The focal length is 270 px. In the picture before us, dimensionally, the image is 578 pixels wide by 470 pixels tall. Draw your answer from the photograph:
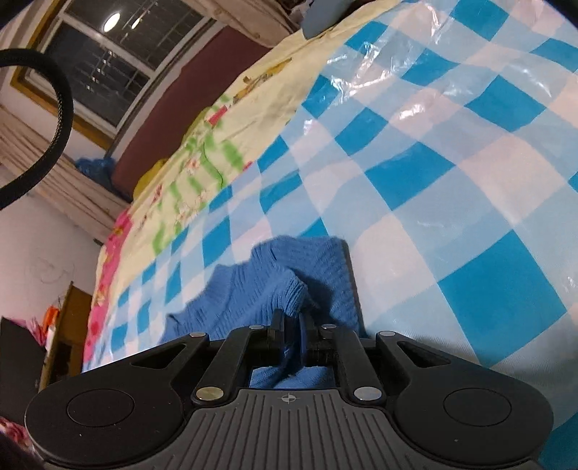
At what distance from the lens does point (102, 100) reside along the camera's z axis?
162.6 cm

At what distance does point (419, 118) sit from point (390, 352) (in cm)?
20.2

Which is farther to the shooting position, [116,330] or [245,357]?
[116,330]

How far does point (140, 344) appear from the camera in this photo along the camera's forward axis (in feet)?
1.240

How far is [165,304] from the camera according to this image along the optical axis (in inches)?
14.19

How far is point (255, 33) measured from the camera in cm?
129.3

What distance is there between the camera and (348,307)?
6.01 inches

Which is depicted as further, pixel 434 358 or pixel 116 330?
pixel 116 330

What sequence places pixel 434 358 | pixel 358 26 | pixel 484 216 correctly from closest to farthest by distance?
pixel 434 358, pixel 484 216, pixel 358 26

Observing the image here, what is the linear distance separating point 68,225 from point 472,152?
2652 millimetres

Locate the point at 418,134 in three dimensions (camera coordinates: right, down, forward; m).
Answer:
(0.103, -0.094, 0.187)

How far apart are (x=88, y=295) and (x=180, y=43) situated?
70.92 inches

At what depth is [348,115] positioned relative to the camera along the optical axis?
27.5 cm

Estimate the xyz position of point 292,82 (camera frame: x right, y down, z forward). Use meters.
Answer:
(0.002, -0.232, 0.322)

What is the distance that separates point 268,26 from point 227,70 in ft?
1.327

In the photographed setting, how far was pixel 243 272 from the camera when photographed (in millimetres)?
248

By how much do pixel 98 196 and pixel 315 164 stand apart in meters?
2.204

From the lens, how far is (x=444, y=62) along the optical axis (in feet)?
0.631

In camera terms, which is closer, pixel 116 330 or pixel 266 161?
pixel 266 161

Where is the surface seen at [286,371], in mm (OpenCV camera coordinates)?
(-2, 67, 138)

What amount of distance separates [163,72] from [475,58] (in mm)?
2051

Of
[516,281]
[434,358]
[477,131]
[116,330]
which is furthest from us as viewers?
[116,330]

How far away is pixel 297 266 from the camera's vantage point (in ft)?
0.628
